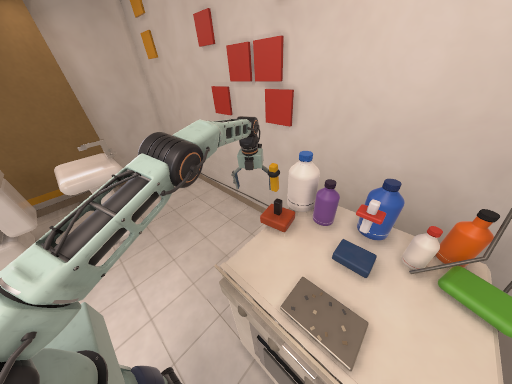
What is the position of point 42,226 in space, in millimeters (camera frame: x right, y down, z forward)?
(-2670, 431, 2255)

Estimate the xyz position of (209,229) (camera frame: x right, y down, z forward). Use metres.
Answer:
(-0.530, 0.427, 2.054)

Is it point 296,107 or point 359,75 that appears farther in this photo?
point 296,107

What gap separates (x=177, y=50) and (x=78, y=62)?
134.3 centimetres

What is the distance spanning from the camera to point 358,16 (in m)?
0.886

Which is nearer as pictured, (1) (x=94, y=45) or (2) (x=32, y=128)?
(2) (x=32, y=128)

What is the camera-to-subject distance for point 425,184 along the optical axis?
1008 mm

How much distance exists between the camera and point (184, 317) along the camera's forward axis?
4.376ft

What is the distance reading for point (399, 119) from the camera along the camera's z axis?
0.957 m

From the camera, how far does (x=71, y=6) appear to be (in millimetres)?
2016

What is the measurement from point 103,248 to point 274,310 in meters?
0.514

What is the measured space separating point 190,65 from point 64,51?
61.63 inches

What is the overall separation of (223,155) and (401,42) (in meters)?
1.803

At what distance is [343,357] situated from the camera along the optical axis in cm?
46.3

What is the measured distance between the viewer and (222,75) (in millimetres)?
1665

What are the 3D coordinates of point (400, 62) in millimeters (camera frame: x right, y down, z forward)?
(690, -618, 860)

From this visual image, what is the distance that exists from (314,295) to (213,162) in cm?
220.3

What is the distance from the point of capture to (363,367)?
45.8 cm

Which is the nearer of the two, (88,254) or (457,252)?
(88,254)

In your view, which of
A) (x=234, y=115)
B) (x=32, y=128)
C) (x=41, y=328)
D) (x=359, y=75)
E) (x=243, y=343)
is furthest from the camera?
(x=32, y=128)

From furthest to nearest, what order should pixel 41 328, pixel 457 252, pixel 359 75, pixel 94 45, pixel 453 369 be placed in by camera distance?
pixel 94 45
pixel 359 75
pixel 457 252
pixel 453 369
pixel 41 328

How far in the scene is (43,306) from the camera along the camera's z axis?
0.678 ft

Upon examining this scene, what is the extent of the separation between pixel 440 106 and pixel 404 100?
145 millimetres
